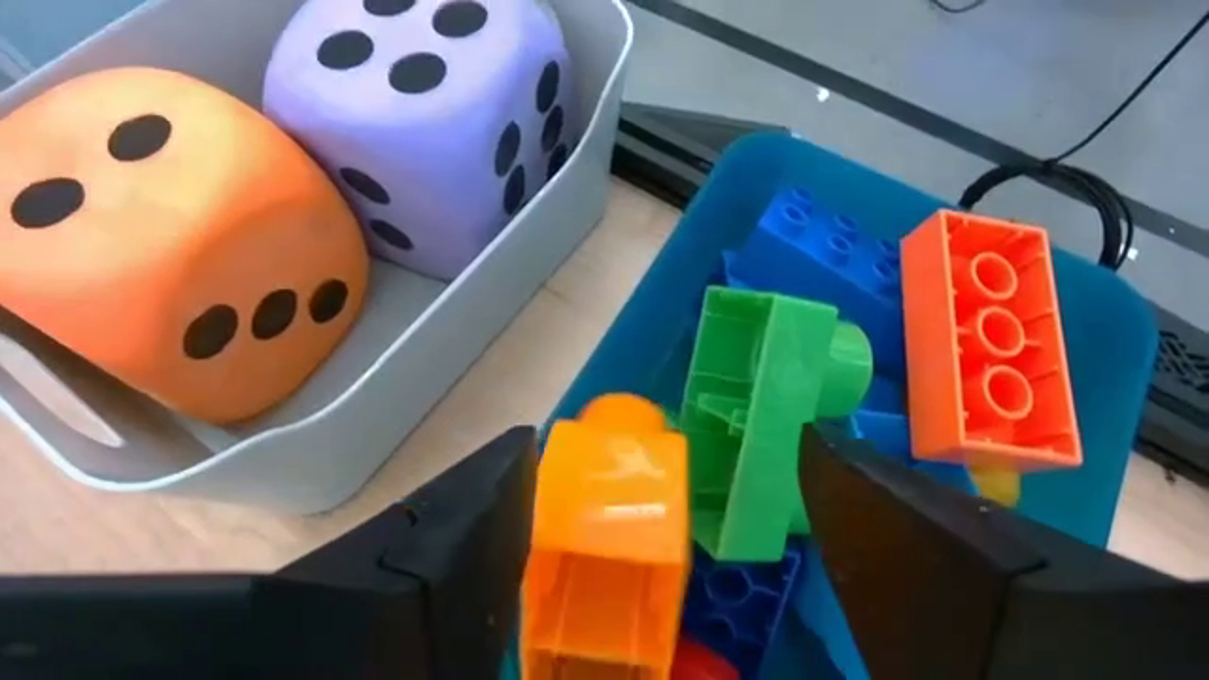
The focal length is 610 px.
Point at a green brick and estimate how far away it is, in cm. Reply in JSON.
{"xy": [767, 420], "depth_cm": 13.6}
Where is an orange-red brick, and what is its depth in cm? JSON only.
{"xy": [985, 340], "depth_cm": 15.4}
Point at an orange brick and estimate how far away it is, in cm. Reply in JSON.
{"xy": [609, 529], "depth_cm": 10.6}
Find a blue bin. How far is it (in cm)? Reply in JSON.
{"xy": [1117, 359], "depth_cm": 16.7}
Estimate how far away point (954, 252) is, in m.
0.170
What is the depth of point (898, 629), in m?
0.075
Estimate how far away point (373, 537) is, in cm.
6.5
